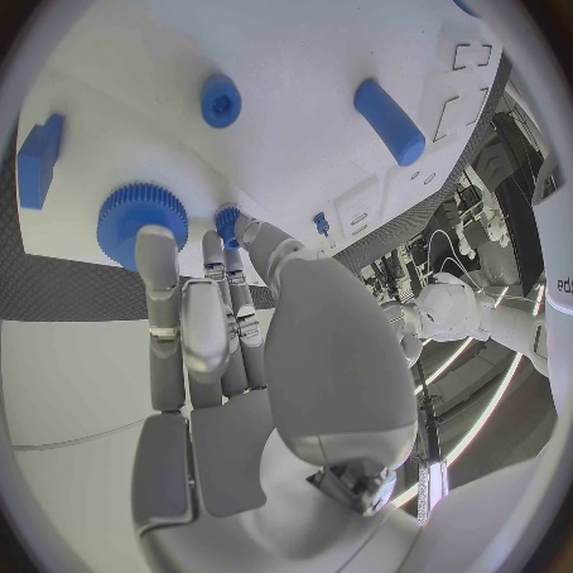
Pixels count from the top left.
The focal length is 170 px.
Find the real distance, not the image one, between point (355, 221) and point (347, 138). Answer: Roughly 13.7 centimeters in a straight line.
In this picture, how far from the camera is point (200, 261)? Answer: 15.6 centimeters or so.
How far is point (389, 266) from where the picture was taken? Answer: Roughly 77.4 centimeters from the viewpoint.
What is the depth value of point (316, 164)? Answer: It's roughly 10.8 centimeters from the lens.
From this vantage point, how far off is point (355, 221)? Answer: Looks like 21.3 centimeters.
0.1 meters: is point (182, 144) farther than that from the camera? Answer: nope
